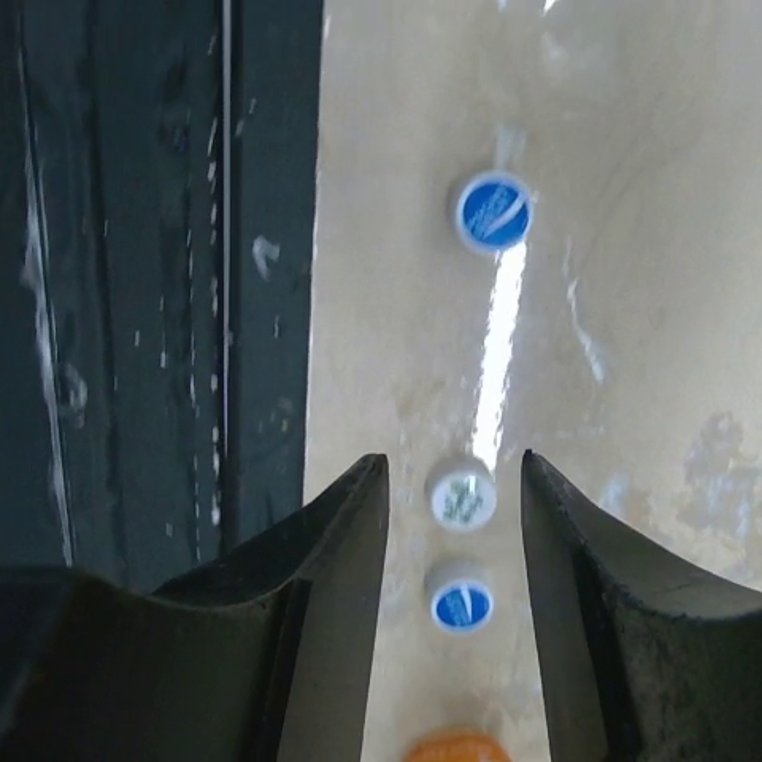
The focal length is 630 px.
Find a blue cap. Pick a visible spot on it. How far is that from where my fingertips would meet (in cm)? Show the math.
Where the fingertips would meet: pixel (452, 465), depth ≈ 14.9 cm
Blue cap: pixel (494, 221), depth ≈ 22.9 cm
Ahead = object depth - fingertip depth = 22.9 - 14.9 = 8.0 cm
Right of the fingertips ≈ 1.5 cm
Down from the fingertips ≈ -8.0 cm
Straight-line distance = √(ahead² + right² + down²) = √(8.0² + 1.5² + (-8.0)²) = 11.4 cm
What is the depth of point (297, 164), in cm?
23.1
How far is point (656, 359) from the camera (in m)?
0.27
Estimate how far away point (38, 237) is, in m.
0.22
